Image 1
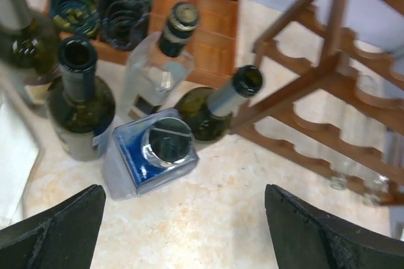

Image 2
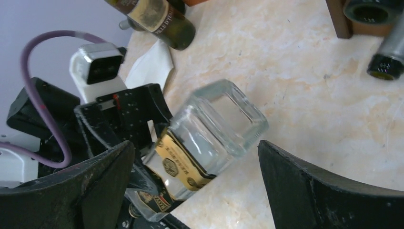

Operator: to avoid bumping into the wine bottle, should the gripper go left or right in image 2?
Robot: Left.
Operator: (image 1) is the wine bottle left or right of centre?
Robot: Left.
